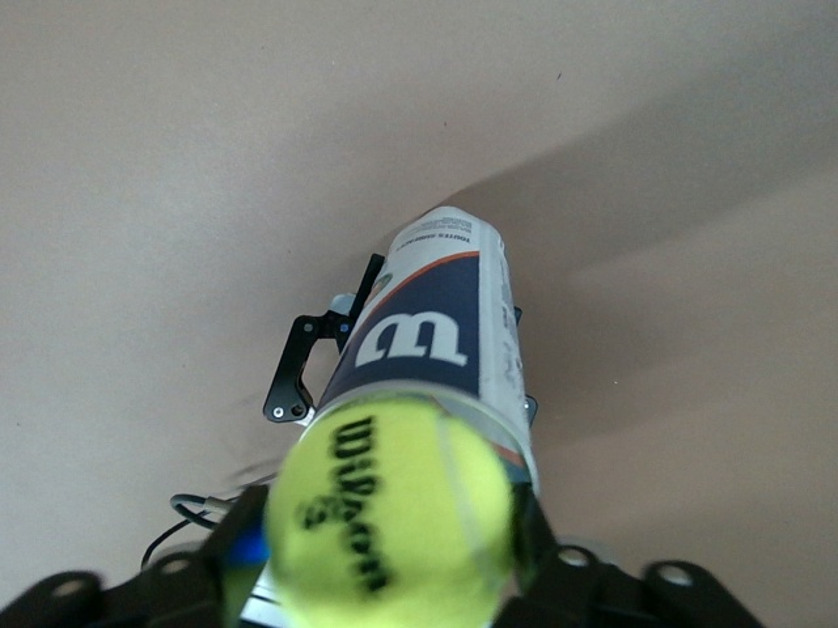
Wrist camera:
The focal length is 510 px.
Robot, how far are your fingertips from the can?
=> 5.6 cm
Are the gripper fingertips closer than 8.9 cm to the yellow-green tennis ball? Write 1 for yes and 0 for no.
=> 1
